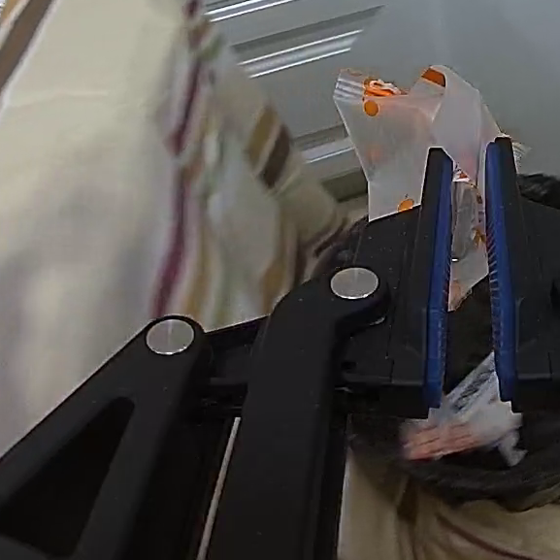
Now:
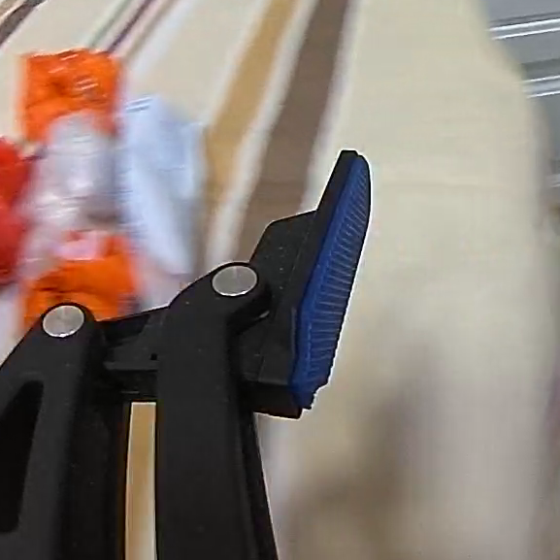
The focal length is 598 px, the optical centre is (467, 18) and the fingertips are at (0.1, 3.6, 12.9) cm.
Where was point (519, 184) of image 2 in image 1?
[139, 94]
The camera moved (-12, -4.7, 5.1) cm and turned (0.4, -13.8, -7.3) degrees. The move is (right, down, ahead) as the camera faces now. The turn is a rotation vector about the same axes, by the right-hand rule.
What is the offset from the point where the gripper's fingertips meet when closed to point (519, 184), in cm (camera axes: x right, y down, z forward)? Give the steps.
Match in image 1: (139, 94)
Lens distortion: too large to triangulate
Depth by eye: about 24.3 cm
Right of the camera: about 2.2 cm
Down from the camera: about 7.0 cm
From the fingertips = (right, down, depth) - fingertips = (2.2, 7.0, 24.3) - (0.1, 3.6, 12.9) = (2.1, 3.4, 11.4) cm
Between the fingers? no
